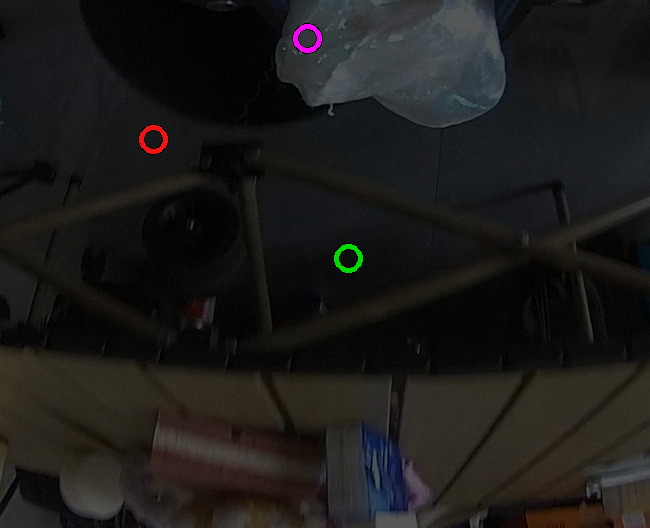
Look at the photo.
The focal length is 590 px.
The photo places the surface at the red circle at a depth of 88 centimeters.
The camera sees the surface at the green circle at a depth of 114 centimeters.
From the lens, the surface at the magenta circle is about 12 centimeters away.
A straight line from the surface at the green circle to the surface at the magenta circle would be 103 centimeters long.
